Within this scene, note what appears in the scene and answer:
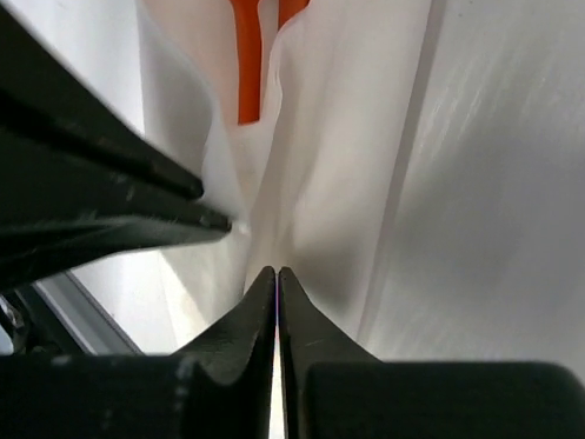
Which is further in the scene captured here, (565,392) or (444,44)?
(444,44)

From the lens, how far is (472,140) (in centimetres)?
11.7

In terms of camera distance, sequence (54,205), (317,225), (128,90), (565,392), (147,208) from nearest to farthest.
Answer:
(565,392) → (54,205) → (147,208) → (317,225) → (128,90)

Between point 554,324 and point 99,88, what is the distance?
0.213 metres

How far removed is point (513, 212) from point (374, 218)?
1.45 inches

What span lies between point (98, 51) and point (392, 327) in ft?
0.605

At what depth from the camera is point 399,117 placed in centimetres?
12.3

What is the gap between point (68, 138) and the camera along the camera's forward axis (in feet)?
0.243

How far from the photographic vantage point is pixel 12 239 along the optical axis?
8.9 centimetres

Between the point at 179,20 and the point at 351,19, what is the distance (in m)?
0.053

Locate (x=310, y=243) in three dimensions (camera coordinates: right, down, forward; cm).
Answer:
(0.5, 0.7, 14.5)

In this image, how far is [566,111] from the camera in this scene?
102 millimetres

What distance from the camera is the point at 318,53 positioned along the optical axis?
128mm

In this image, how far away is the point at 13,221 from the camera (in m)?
0.060

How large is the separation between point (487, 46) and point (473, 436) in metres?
0.102

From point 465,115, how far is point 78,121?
9.0 centimetres

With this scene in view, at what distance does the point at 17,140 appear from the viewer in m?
0.063

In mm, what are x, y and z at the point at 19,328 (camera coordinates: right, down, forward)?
(-217, 86, 351)

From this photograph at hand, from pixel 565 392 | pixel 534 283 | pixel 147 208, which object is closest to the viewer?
pixel 565 392

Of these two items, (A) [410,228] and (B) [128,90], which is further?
(B) [128,90]

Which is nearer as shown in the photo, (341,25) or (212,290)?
(341,25)

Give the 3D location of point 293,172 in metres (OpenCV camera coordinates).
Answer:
(0.000, -0.015, 0.142)

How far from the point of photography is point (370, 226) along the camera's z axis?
0.135m
